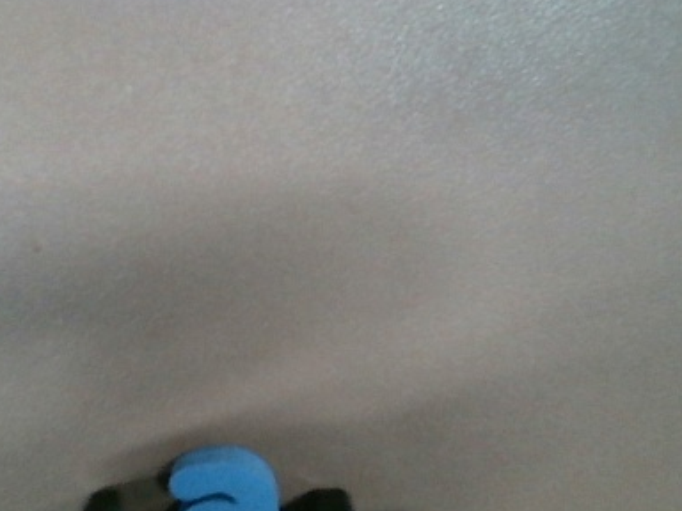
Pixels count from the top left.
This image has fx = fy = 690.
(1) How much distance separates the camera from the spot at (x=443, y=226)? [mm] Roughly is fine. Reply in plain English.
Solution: 146 mm from the camera.
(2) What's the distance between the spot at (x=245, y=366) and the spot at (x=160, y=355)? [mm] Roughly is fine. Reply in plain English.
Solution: approx 18 mm
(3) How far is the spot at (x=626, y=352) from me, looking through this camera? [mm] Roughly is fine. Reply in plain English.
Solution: The spot at (x=626, y=352) sits about 153 mm away.
